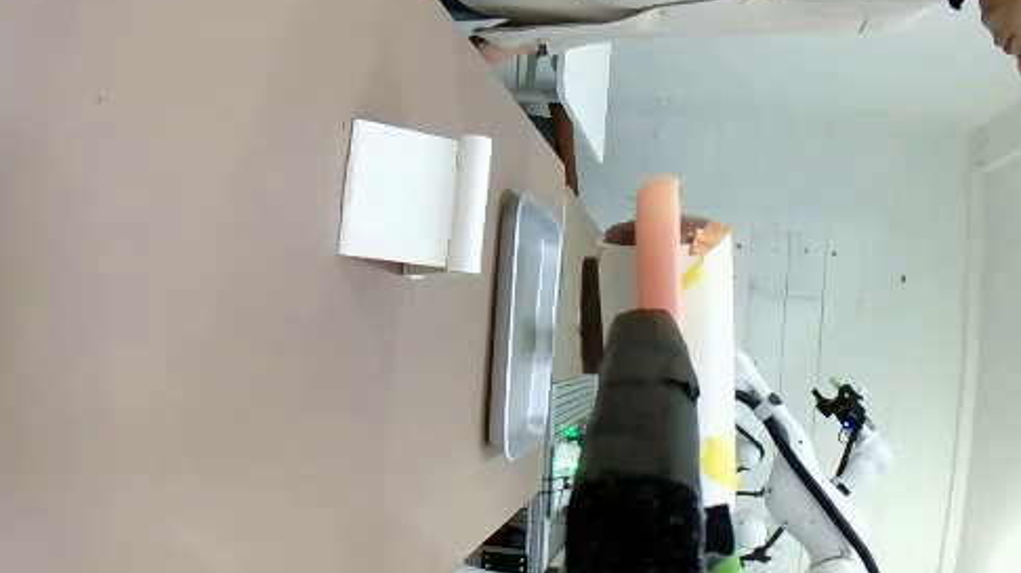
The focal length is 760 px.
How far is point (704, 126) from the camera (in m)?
3.926
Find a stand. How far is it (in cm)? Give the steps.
Location: (408, 198)
Endpoints: (345, 189), (485, 205)
Size in pixels = sqrt((485 - 345)^2 + (205 - 189)^2) = 141 px
Actual size: about 10.8 cm
Distance = focal length * actual size / size in pixels = 760 * 10.8 / 141 = 58.2 cm
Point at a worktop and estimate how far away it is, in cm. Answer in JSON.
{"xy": [124, 328], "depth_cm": 31.2}
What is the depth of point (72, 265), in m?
0.275
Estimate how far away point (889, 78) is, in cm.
318.9
